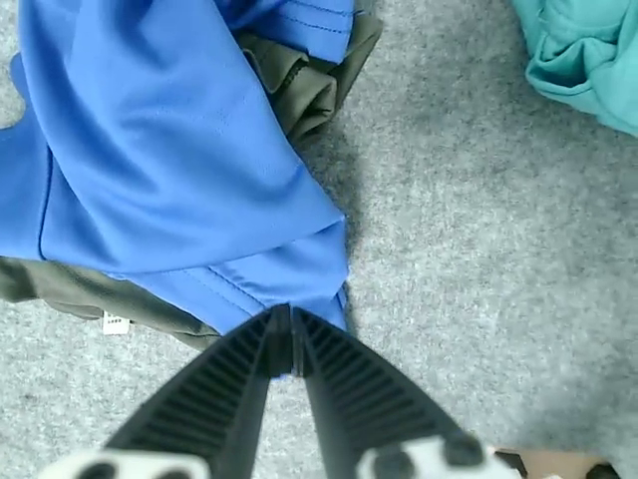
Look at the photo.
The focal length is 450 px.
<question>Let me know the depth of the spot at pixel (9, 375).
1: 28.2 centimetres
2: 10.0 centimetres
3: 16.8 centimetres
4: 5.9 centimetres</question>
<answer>1: 28.2 centimetres</answer>
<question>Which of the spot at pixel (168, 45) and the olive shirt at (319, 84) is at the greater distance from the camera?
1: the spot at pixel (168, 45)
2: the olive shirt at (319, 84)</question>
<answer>2: the olive shirt at (319, 84)</answer>
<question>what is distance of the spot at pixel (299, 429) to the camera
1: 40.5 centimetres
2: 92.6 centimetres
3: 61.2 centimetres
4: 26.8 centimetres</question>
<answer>4: 26.8 centimetres</answer>
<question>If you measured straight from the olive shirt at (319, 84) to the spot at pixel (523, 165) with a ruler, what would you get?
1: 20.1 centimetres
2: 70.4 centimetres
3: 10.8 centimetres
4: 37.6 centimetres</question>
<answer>3: 10.8 centimetres</answer>
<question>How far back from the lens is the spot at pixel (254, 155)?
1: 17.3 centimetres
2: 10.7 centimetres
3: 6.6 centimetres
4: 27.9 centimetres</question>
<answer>1: 17.3 centimetres</answer>
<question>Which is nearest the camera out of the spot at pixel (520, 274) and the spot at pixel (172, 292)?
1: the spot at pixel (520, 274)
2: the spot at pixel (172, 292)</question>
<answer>2: the spot at pixel (172, 292)</answer>
